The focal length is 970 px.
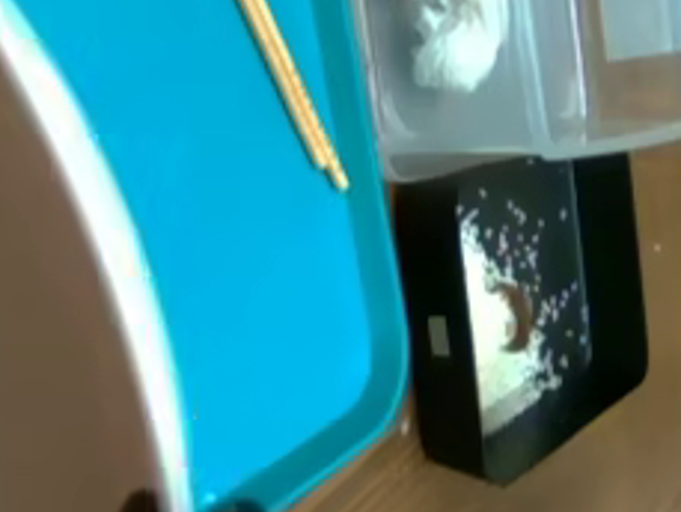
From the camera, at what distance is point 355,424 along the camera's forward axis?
0.524 metres

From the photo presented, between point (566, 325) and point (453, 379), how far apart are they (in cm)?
21.3

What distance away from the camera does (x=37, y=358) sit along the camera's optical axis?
3.57 inches

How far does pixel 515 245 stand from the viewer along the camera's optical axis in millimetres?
691

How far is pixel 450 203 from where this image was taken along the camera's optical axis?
1.803ft

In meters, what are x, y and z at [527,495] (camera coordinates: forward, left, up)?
(0.701, -0.125, -0.163)

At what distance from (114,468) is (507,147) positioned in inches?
17.08

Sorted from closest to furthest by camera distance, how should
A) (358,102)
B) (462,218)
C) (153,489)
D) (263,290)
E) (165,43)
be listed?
(153,489) < (165,43) < (263,290) < (358,102) < (462,218)

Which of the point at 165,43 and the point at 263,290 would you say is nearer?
the point at 165,43

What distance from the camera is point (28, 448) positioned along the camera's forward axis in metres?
0.094

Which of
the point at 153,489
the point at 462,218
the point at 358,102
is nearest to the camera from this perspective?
the point at 153,489

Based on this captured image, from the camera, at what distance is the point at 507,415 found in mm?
673

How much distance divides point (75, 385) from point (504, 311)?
0.567 m

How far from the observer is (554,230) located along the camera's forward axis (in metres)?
0.743

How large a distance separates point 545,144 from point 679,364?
54.2cm

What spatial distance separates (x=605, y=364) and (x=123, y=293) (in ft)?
2.456

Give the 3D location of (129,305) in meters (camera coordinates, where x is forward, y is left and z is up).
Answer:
(0.080, 0.018, -0.004)

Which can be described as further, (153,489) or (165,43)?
(165,43)

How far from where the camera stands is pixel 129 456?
0.300 feet

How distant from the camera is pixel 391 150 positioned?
1.818 feet

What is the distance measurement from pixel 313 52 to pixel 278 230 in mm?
100

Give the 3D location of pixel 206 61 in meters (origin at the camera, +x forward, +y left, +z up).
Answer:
(0.443, 0.063, 0.091)
